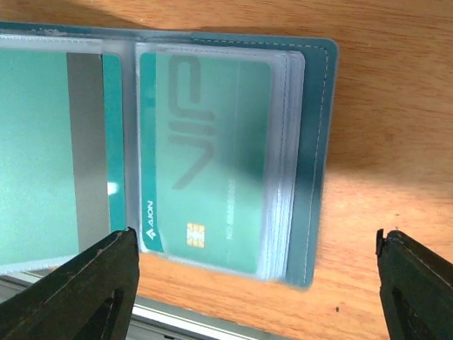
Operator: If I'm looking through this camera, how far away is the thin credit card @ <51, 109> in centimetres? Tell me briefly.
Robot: Close to 13.7 centimeters.
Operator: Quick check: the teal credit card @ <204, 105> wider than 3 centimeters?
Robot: Yep.
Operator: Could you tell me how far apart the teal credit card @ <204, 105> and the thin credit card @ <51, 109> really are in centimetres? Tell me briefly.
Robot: approx 6.3 centimeters
